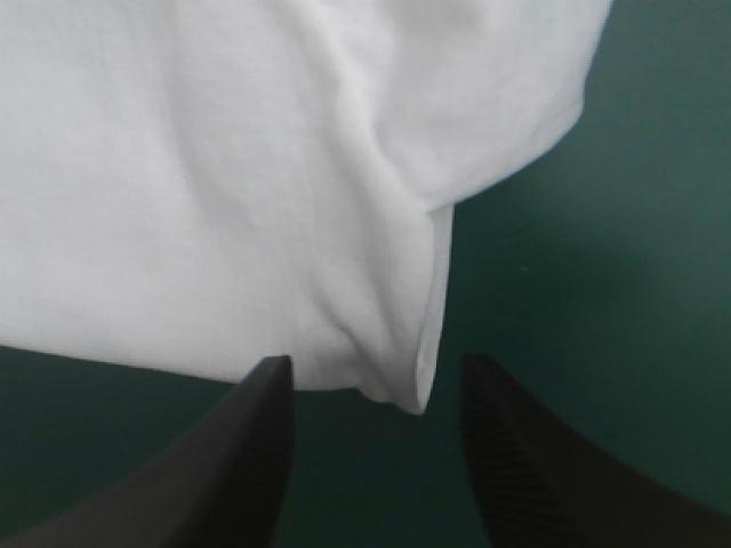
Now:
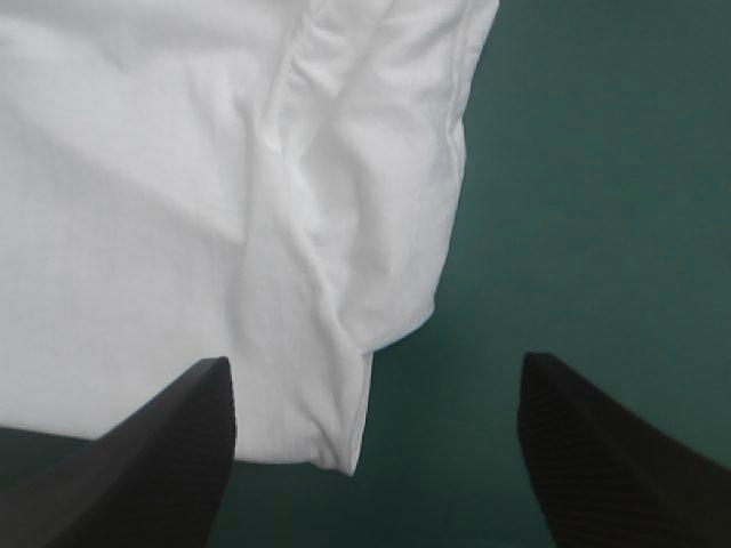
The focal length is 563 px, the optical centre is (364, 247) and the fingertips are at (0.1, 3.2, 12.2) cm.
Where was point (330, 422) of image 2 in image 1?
[374, 337]
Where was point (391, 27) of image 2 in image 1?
out of view
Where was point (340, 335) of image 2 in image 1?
[385, 178]
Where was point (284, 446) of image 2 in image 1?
[301, 368]
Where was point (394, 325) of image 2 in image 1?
[498, 150]
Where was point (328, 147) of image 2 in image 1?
out of view
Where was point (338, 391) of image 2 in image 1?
[384, 281]
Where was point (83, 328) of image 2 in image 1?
out of view
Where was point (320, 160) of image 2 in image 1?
out of view
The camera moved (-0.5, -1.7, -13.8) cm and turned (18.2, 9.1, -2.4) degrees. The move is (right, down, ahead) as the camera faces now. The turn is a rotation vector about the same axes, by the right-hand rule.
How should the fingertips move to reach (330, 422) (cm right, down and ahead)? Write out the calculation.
In image 1: (374, 337)
Lens distortion: small
With the camera's turn undone = (374, 337) rotated by (-18.2, -9.1, 2.4) degrees = (271, 538)
Disparity in y = 538 - 422 = 116 px
Pixels from centre = 538 - 247 = 291 px
Depth = (focal length * move down - pixels from centre * move ahead) / disparity = (563 * (-1.7) - 291 * (-13.8)) / 116 = (-957.1 - (-4015.8)) / 116 = 3058.7 / 116 = 26.4 cm
Right of the camera = (x - centre x) * depth / focal length = (330 - 364) * 26.4 / 563 = -1.6 cm
Down from the camera = (y - centre y) * depth / focal length = (422 - 247) * 26.4 / 563 = 8.2 cm
From the fingertips = (right, down, depth) - fingertips = (-1.6, 8.2, 26.4) - (0.1, 3.2, 12.2) = (-1.7, 5.0, 14.2) cm
Between the fingers? no
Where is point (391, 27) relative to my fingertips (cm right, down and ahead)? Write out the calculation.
In image 1: out of view, so can't triangulate
Depth by eye: about 28.7 cm
Right of the camera = (x - centre x) * depth / focal length = (391 - 364) * 28.7 / 563 = 1.4 cm
Down from the camera = (y - centre y) * depth / focal length = (27 - 247) * 28.7 / 563 = -11.2 cm
From the fingertips = (right, down, depth) - fingertips = (1.4, -11.2, 28.7) - (0.1, 3.2, 12.2) = (1.3, -14.4, 16.5) cm
Between the fingers? no
